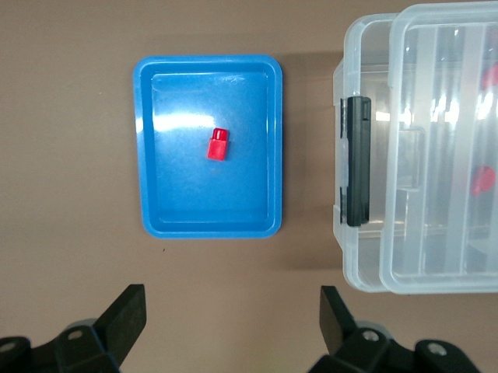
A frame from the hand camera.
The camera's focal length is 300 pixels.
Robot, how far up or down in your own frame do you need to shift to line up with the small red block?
Up 110 millimetres.
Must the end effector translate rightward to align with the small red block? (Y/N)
N.
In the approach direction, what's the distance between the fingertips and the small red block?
Approximately 394 millimetres.
